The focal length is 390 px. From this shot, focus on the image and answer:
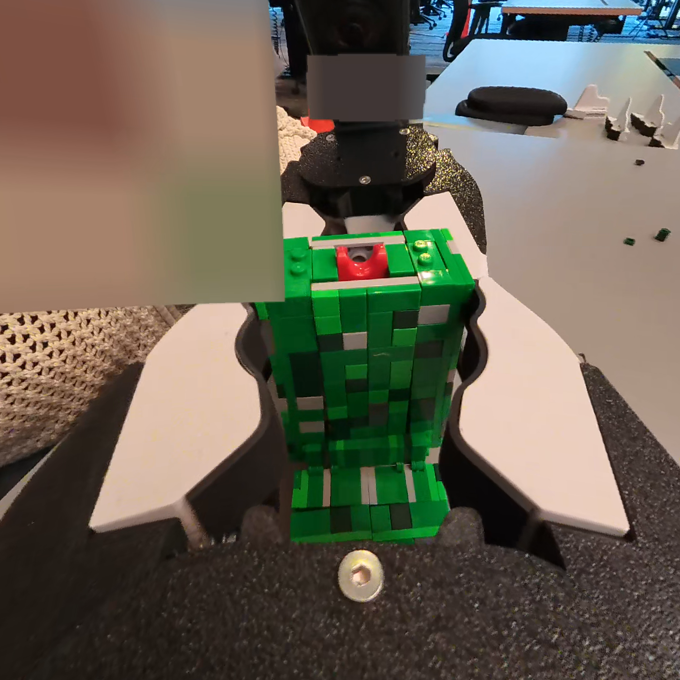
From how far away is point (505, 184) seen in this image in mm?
463

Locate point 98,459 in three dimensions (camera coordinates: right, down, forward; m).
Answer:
(-0.041, 0.020, 0.072)

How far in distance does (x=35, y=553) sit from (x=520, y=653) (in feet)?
0.212

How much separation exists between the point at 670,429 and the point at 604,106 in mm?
755

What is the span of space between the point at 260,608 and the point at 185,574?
0.035 feet

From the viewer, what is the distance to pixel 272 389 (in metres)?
0.226

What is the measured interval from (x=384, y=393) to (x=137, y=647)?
0.107 m

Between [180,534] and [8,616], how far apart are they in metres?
0.020

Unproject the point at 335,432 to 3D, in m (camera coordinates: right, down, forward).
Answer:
(-0.001, 0.037, 0.162)

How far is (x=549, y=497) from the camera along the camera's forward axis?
63 mm

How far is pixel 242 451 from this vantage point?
0.072 m

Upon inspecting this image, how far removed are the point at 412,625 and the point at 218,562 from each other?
0.025 metres

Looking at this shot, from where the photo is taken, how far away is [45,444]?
337 millimetres

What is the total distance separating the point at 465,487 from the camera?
7.3 centimetres

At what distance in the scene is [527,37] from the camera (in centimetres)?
232.4

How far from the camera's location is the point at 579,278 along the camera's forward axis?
0.332m

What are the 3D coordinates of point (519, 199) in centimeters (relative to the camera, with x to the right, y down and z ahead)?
(21.5, -16.8, 43.5)

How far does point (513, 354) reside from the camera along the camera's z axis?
90 mm
